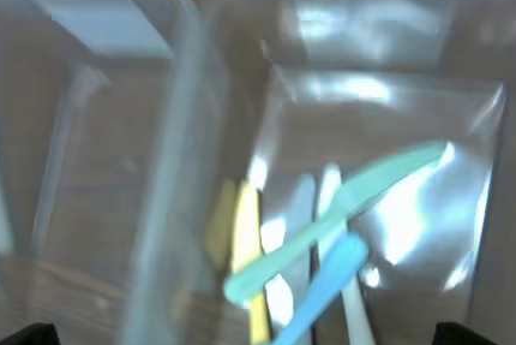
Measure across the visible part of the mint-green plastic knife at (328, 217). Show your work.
Real size ~ 17.6 cm
Edges: (225, 293), (431, 142)
Size in the image = sqrt((431 - 225)**2 + (293 - 142)**2) = 255 px
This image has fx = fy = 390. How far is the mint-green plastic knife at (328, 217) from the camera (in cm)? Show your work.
Depth = focal length * real size / size in the image = 390 * 17.6 / 255 = 26.9 cm
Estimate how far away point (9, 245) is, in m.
0.365
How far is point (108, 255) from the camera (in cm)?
33.1
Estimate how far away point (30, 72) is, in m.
0.326
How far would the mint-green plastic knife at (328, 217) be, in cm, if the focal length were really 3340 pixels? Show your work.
Depth = focal length * real size / size in the image = 3340 * 17.6 / 255 = 230.5 cm
